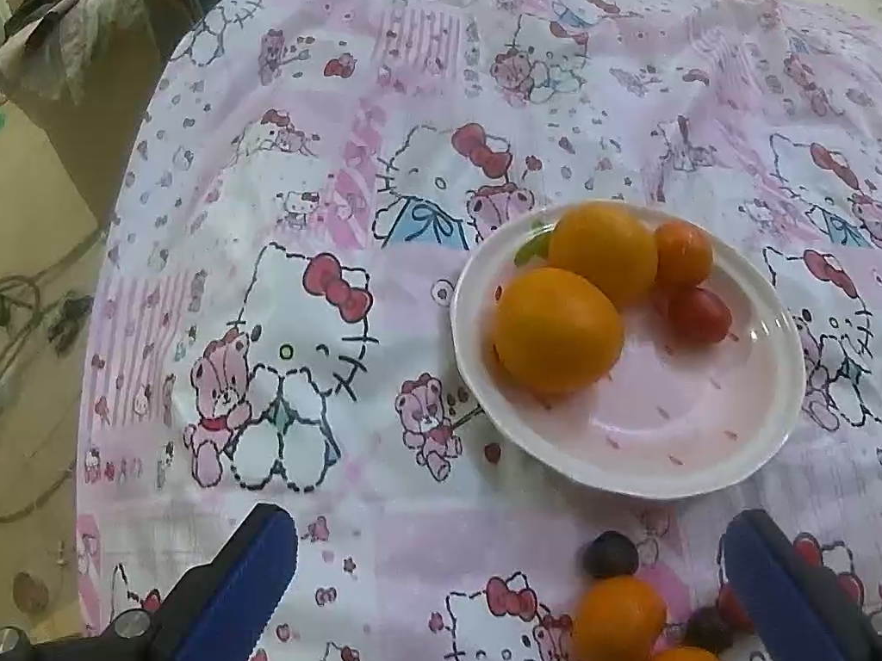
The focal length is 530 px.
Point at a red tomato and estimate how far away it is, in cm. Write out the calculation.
Location: (699, 318)
Edges: (699, 287), (699, 343)
Size in pixels = 343 - 287 = 56 px
Real size ~ 3.2 cm
Depth = focal length * real size / size in pixels = 530 * 3.2 / 56 = 30.3 cm
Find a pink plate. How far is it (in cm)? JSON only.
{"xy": [680, 422], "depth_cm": 27.2}
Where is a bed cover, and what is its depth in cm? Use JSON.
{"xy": [431, 77], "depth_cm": 41.0}
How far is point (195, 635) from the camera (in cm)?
6.4
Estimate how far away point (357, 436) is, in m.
0.241
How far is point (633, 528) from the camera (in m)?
0.239
